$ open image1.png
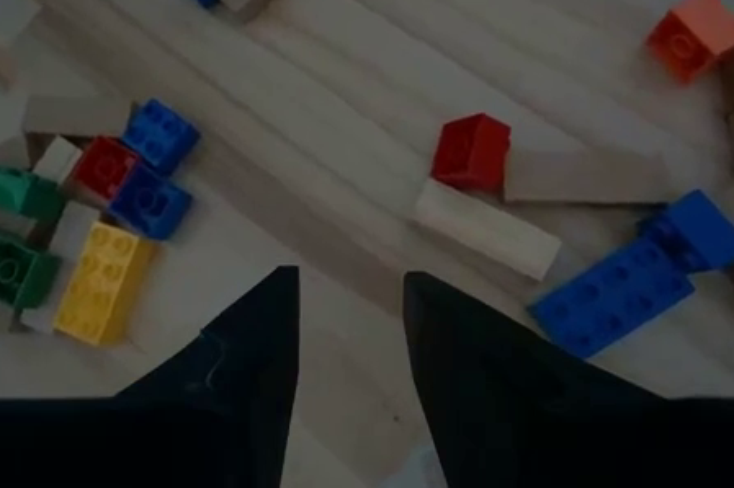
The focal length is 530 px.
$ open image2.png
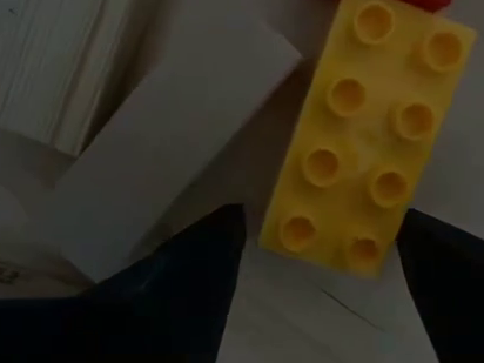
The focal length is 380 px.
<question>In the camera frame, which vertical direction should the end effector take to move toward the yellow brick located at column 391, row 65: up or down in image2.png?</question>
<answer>Up</answer>
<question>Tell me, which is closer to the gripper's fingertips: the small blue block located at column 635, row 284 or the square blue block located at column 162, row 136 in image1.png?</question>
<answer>The small blue block</answer>
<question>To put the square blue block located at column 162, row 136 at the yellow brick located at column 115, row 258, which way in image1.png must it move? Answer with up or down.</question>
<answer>Down</answer>
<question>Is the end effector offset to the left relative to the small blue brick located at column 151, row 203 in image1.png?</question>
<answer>No</answer>
